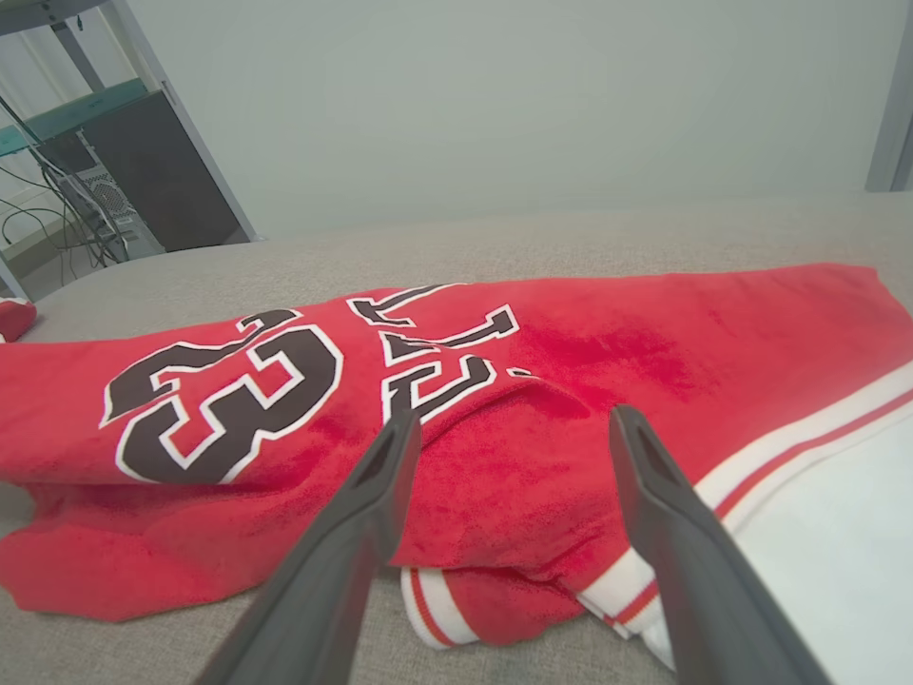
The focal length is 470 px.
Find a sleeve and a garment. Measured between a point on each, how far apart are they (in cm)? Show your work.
Sleeve: at (473, 605), depth ≈ 13.4 cm
Garment: at (181, 436), depth ≈ 15.6 cm
Gap in the image plane ≈ 10.9 cm
Depth gap = 15.6 − 13.4 = 2.2 cm
Total distance = √(gap in the image plane² + depth gap²) = √(10.9² + 2.2²) = 11.1 cm
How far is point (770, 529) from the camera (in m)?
0.145
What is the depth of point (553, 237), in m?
0.333
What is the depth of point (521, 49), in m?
0.537
